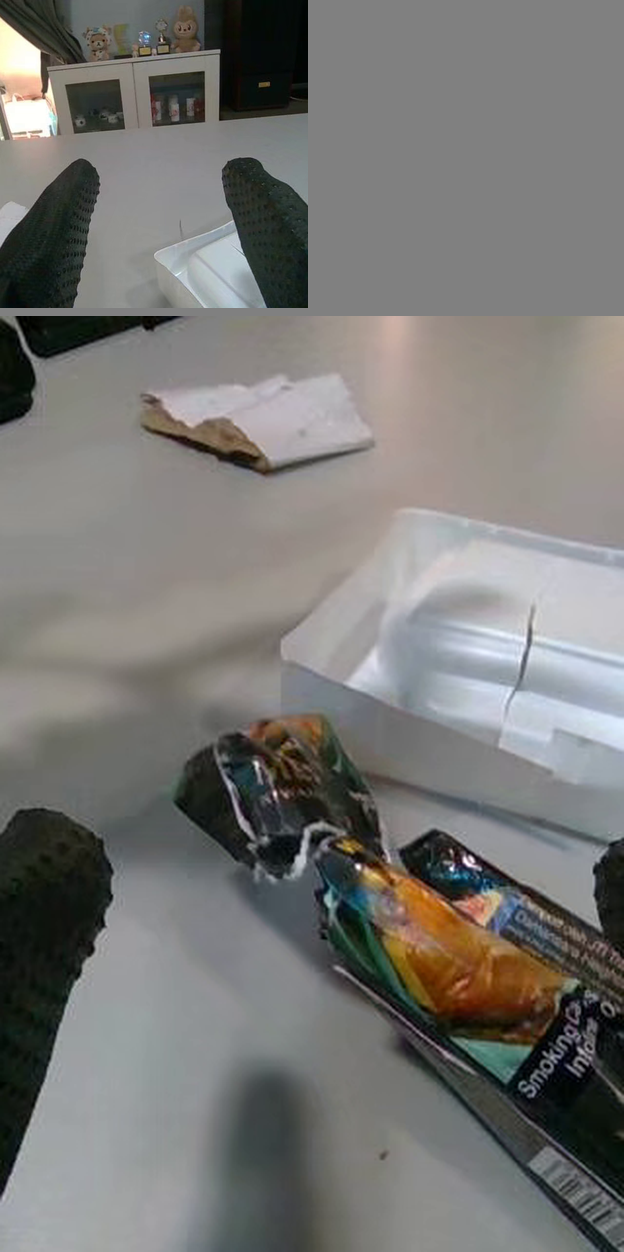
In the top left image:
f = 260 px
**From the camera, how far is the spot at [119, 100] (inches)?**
40.6 in

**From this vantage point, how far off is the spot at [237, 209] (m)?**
0.092 m

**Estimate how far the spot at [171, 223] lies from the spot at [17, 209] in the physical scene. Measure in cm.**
18.8 cm

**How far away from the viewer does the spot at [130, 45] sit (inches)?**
45.4 in

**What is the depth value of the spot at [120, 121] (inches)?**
42.7 in

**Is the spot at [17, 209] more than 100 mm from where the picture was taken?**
yes

